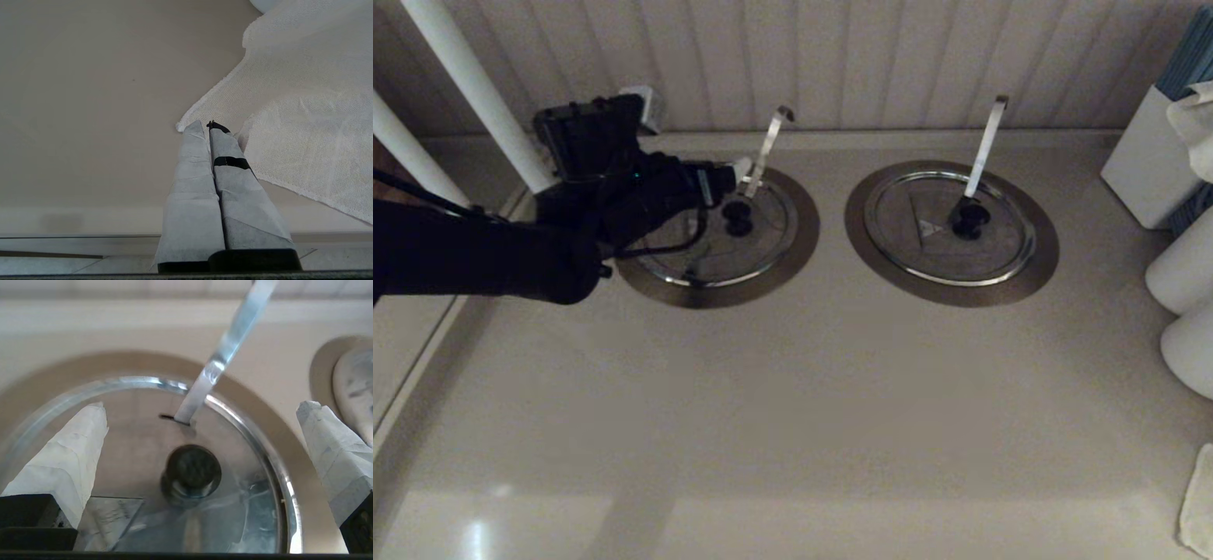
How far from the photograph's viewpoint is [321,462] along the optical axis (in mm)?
104

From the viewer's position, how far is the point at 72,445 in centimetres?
9.3

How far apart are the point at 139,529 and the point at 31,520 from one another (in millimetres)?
146

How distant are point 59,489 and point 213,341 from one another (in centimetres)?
29.2

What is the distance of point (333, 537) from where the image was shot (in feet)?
0.778

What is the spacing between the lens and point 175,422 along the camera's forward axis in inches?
10.22

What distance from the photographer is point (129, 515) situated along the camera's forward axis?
7.94 inches

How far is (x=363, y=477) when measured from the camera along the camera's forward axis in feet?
0.263

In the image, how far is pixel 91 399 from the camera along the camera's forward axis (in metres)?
0.244

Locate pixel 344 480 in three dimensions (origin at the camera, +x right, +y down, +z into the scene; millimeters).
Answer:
(56, 21, 89)

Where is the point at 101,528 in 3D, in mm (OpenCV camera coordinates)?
(-66, 84, 192)

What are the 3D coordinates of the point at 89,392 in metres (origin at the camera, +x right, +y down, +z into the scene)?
(-0.096, -0.027, 0.247)

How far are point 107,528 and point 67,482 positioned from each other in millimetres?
128

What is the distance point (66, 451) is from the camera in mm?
89

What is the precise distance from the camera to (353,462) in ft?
0.280

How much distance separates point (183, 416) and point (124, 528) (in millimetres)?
115
